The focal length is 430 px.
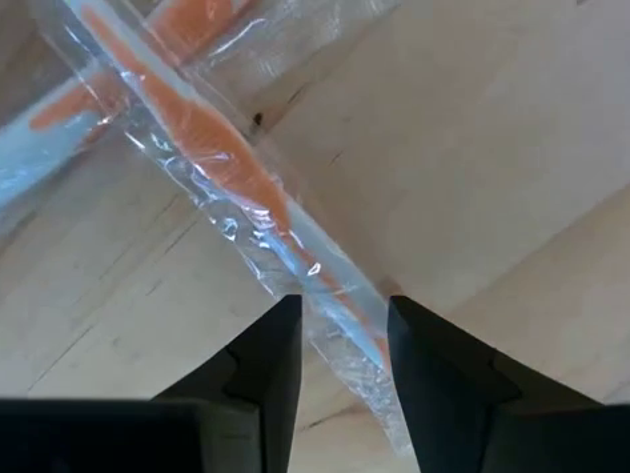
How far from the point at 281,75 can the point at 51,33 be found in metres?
0.046

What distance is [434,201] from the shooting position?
108 millimetres

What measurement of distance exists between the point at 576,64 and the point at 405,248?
56 mm

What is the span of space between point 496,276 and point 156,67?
3.83 inches

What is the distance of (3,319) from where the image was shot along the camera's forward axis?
0.114 meters

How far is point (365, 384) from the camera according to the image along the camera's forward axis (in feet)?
0.410

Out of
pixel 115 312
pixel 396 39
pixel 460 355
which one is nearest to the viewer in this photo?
pixel 460 355

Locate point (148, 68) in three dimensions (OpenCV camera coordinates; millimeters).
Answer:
(-33, -33, 84)

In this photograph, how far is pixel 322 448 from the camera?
0.139m

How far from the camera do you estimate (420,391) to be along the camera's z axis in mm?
83

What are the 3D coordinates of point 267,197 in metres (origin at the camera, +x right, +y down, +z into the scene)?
(-0.011, -0.009, 0.096)

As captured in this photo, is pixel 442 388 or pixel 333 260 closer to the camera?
pixel 442 388

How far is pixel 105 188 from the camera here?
97 millimetres

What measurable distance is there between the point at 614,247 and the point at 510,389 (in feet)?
0.255

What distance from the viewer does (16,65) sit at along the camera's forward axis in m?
0.087

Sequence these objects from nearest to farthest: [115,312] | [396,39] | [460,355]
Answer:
[460,355] < [396,39] < [115,312]

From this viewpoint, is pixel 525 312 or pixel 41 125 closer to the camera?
pixel 41 125

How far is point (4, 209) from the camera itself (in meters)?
0.099

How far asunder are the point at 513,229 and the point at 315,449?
0.091m

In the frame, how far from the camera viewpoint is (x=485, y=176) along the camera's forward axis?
10.6cm

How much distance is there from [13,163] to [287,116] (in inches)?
2.42

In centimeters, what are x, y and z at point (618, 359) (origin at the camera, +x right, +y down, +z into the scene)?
(9.2, 3.7, 13.0)

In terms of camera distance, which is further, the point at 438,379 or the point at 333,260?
the point at 333,260
